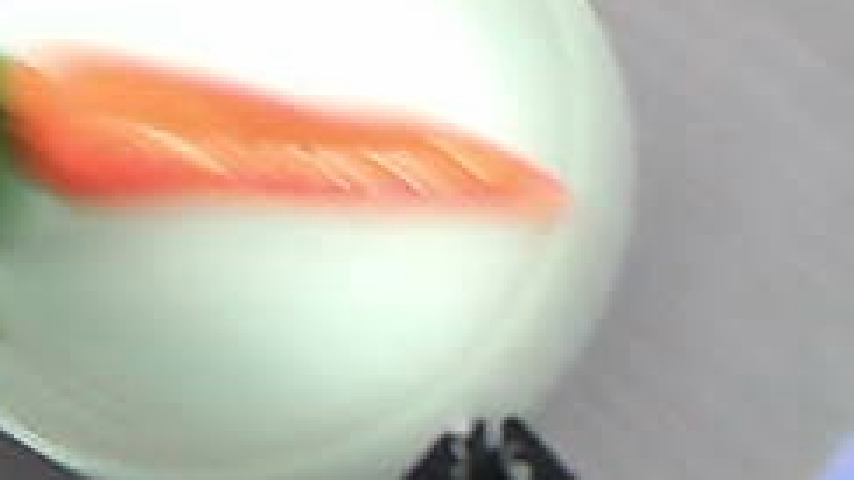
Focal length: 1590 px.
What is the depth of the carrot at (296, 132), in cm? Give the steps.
Physical size ≈ 12.5 cm
Opposite edges: (10, 125), (479, 137)
Size in pixels = sqrt((479 - 10)^2 + (137 - 125)^2) = 469 px
Distance = focal length * physical size / size in pixels = 1590 * 12.5 / 469 = 42.4 cm
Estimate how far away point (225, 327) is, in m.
0.426
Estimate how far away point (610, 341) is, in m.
0.427
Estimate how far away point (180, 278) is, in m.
0.432
